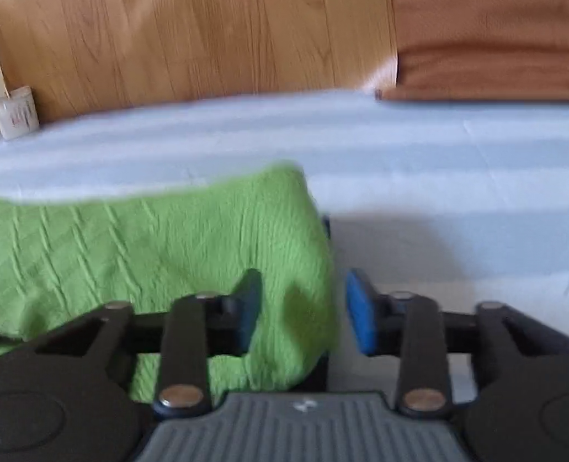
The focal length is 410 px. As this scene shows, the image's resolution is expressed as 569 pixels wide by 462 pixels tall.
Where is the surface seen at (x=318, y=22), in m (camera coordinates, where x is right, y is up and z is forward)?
(0.048, 0.294, 0.526)

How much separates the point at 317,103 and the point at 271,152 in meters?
0.164

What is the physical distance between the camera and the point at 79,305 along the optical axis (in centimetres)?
19.4

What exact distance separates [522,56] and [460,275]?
0.474 metres

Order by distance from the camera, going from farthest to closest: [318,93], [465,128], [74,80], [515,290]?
[74,80]
[318,93]
[465,128]
[515,290]

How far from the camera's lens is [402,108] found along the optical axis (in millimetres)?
429

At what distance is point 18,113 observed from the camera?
62.7 cm

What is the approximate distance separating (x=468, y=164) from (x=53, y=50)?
2.273ft

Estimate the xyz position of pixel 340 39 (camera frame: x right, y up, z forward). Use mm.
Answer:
(80, 271, 534)

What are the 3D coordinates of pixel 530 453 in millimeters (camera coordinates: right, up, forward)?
(33, -32, 43)

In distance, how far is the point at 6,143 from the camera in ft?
2.124

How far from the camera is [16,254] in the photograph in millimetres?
219

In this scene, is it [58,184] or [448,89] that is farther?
[448,89]

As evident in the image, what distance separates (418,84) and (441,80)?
1.40 inches

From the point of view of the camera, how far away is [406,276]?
202mm

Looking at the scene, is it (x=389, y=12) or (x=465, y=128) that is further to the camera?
(x=389, y=12)

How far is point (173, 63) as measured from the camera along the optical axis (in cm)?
59.4

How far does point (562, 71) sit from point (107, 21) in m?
0.718

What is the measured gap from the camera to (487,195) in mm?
251

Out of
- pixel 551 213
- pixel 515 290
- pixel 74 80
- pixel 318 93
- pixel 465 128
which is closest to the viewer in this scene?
pixel 515 290

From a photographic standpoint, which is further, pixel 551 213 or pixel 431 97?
pixel 431 97

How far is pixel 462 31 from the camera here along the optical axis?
488mm

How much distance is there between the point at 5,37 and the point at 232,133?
0.572 metres
